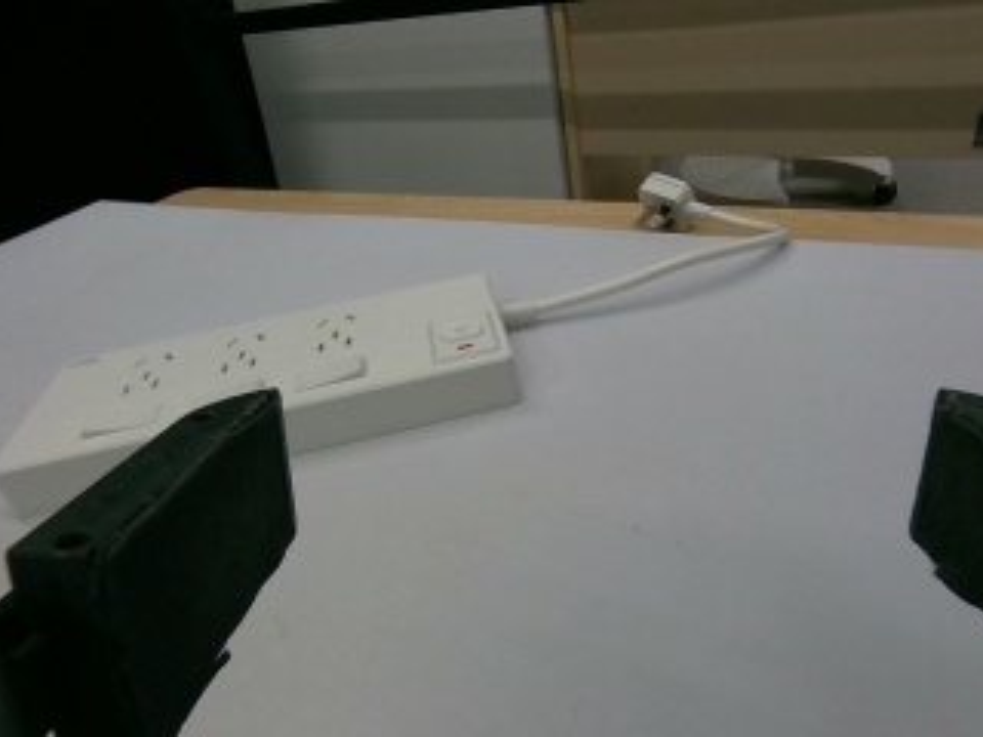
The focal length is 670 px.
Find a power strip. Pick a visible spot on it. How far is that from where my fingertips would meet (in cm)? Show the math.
Where the fingertips would meet: at (592, 407), depth ≈ 11.2 cm
Power strip: at (385, 363), depth ≈ 28.5 cm
Forward = object depth − fingertip depth = 28.5 − 11.2 = 17.3 cm
Right of the fingertips ≈ -7.4 cm
Down from the fingertips ≈ -0.8 cm
Total distance = √(forward² + right² + down²) = √(17.3² + (-7.4)² + (-0.8)²) = 18.8 cm
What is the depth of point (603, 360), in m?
0.310
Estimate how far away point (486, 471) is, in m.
0.257
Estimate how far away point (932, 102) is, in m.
1.207
